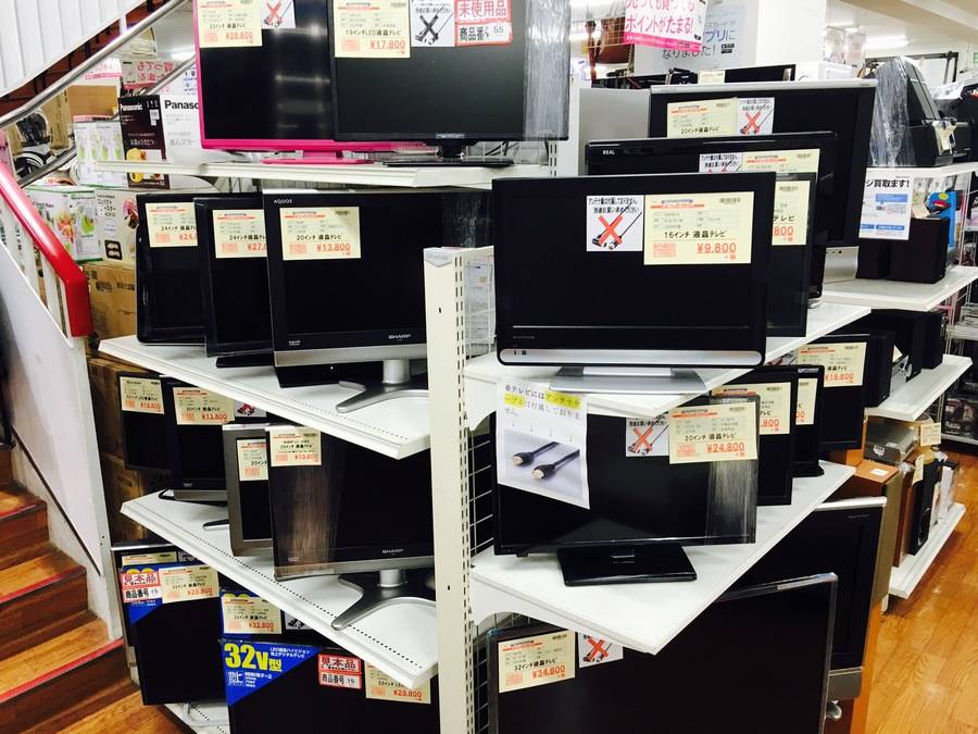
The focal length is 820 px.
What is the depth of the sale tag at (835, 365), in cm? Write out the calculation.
Edge pixels: (795, 362), (865, 359)
Physical size ≈ 15.3 cm
Size in pixels = √((865 - 795)² + (362 - 359)²) = 70 px
Distance = focal length × physical size / size in pixels = 820 × 15.3 / 70 = 179.2 cm
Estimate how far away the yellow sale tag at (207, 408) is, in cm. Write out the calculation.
Edge pixels: (174, 406), (234, 406)
Physical size ≈ 15.6 cm
Size in pixels = 234 - 174 = 60 px
Distance = focal length × physical size / size in pixels = 820 × 15.6 / 60 = 213.2 cm
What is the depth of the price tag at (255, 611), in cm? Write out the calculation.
Edge pixels: (221, 614), (282, 614)
Physical size ≈ 15.4 cm
Size in pixels = 282 - 221 = 61 px
Distance = focal length × physical size / size in pixels = 820 × 15.4 / 61 = 207.0 cm
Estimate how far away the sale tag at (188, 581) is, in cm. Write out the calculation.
Edge pixels: (159, 586), (218, 579)
Physical size ≈ 16.1 cm
Size in pixels = √((218 - 159)² + (586 - 579)²) = 59 px
Distance = focal length × physical size / size in pixels = 820 × 16.1 / 59 = 223.8 cm
